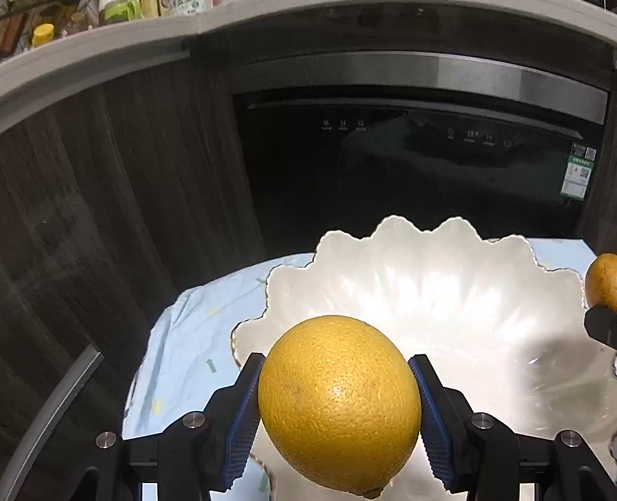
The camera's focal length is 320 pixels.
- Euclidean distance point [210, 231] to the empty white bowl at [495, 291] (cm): 49.9
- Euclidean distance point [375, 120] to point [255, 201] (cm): 29.6
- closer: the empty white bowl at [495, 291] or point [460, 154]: empty white bowl at [495, 291]
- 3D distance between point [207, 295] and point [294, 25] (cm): 39.8
